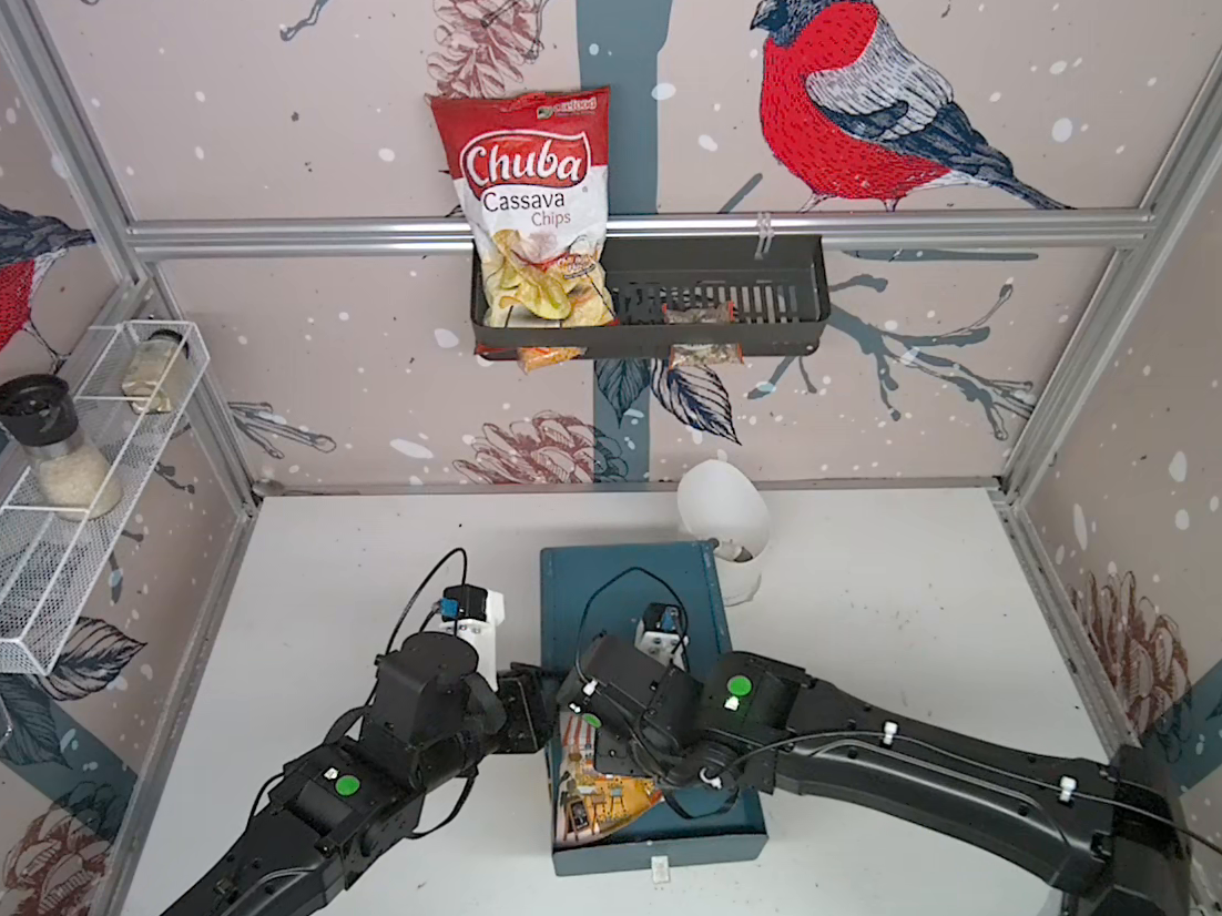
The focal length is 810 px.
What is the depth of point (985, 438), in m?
1.230
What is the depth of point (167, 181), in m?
0.913
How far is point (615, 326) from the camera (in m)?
0.917
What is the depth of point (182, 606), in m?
1.142
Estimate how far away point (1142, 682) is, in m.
0.997
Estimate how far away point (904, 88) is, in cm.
86.4
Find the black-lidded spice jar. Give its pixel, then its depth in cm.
(75, 479), 74.1 cm
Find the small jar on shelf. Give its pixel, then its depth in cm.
(148, 386), 84.3 cm
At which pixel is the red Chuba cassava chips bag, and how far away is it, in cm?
(532, 164), 82.2 cm
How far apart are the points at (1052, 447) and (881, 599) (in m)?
0.370
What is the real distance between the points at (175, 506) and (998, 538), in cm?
116.7
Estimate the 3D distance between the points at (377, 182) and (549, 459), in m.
0.469
